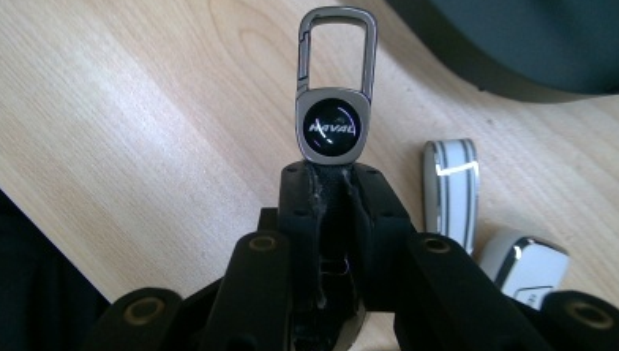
(1) Please report the distance between the lens and the spot at pixel (474, 49). No need to be exact. Say it as you would aloud.
Solution: one hundred thirty millimetres
(2) Which of the spot at pixel (363, 19) or the spot at pixel (206, 106) is the shorter distance from the camera?
Solution: the spot at pixel (363, 19)
(3) What's the spatial distance between the spot at pixel (363, 19) and the spot at pixel (100, 103)? No need to be exact. Say it as you would aloud.
Solution: one hundred thirty millimetres
(4) Distance of the spot at pixel (447, 119) from the lens? No need to be exact. Say it as you would aloud.
Solution: one hundred fifty-nine millimetres
(5) Which is closer to where the photo was taken from, the spot at pixel (302, 286) or the spot at pixel (100, 103)?
Solution: the spot at pixel (302, 286)
(6) what's the real distance the spot at pixel (447, 119) to the spot at pixel (368, 160)
No need to be exact. Say it as you would aloud.
Solution: forty-one millimetres
(7) From the spot at pixel (302, 286), how far is the spot at pixel (474, 49)? No need to be exact. Say it as you would aloud.
Solution: one hundred nine millimetres
(8) distance camera the spot at pixel (368, 160)
No need to be exact. Say it as you would aloud.
Solution: one hundred sixty-one millimetres
